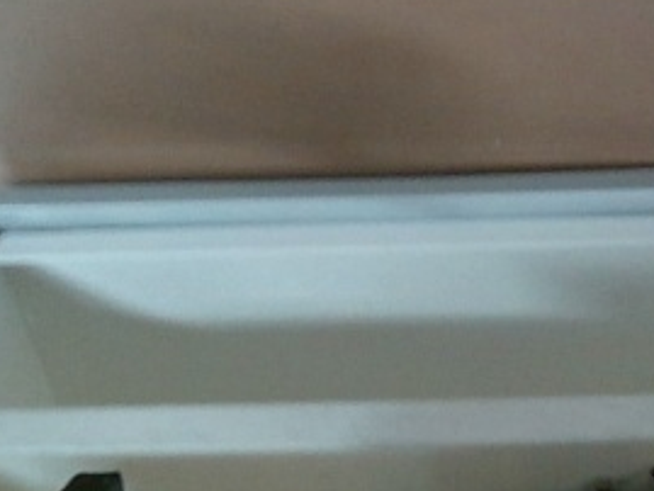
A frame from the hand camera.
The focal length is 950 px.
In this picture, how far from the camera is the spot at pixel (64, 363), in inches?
11.6 inches.
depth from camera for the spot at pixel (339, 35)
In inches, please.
9.7 inches.
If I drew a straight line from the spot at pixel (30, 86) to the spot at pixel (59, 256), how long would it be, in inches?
1.9 inches.
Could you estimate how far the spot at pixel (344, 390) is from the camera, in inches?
11.6 inches.
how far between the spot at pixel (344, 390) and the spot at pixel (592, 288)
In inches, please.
3.3 inches.
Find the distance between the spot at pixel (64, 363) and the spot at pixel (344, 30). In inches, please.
5.1 inches.
